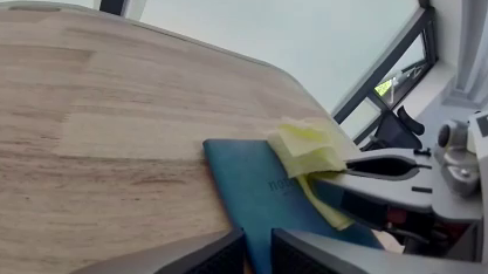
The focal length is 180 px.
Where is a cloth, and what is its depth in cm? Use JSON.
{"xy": [306, 150], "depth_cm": 15.0}
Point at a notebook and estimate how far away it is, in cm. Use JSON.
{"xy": [254, 185], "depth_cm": 13.6}
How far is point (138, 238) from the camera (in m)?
0.08
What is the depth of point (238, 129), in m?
0.20
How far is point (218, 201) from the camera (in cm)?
12.2
